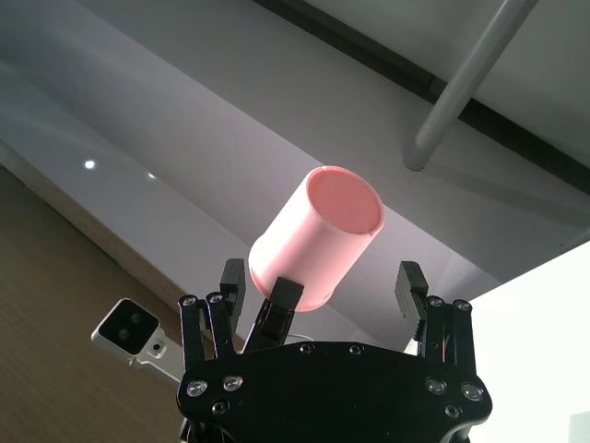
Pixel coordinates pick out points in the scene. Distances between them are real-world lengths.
Query: Any idea how far point (12, 249) is from point (233, 312)?
Result: approx. 1.248 metres
Query: For the log: distance between point (111, 329) and point (310, 185)?
Result: approx. 0.221 metres
Query: What's the distance to point (277, 159) from the camera position?
Result: approx. 0.801 metres
Query: Please estimate how far point (341, 425) lies from point (277, 159).
Result: approx. 0.735 metres
Query: Point (341, 425) and point (12, 249): which of them is farther from the lens?
Result: point (12, 249)
